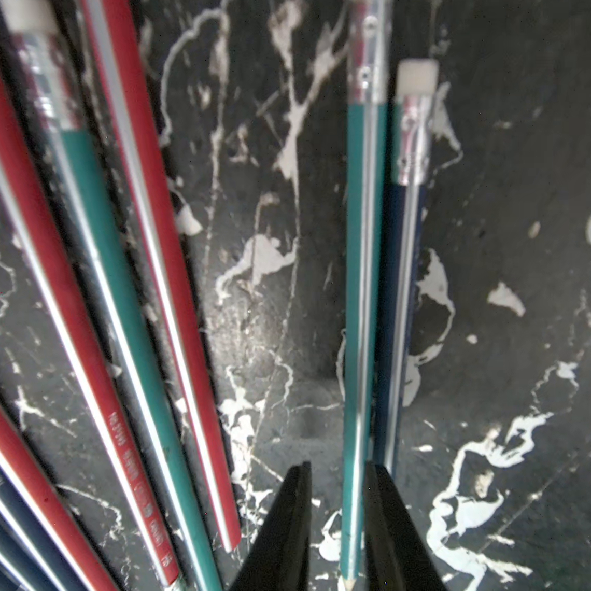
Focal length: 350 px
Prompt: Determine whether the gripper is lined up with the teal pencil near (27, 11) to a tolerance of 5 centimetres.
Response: No.

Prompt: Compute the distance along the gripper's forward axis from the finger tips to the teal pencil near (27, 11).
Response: 1.1 centimetres.

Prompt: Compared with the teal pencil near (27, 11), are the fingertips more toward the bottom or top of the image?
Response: Bottom.

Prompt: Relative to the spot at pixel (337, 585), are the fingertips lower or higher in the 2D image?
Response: Higher.

